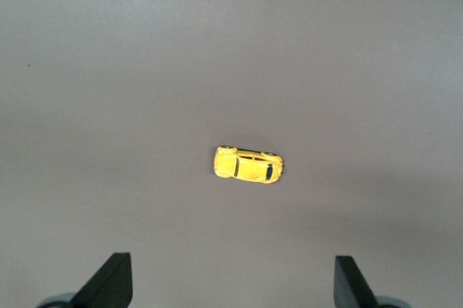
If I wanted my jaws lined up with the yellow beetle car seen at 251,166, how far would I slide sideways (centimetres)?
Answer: 0.3cm right or so.
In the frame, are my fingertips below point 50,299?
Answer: No.
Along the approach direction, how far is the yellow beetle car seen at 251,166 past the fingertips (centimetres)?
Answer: Around 35.7cm to go.
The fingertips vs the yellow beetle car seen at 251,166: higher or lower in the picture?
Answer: In the picture, the fingertips appear lower than the yellow beetle car seen at 251,166.
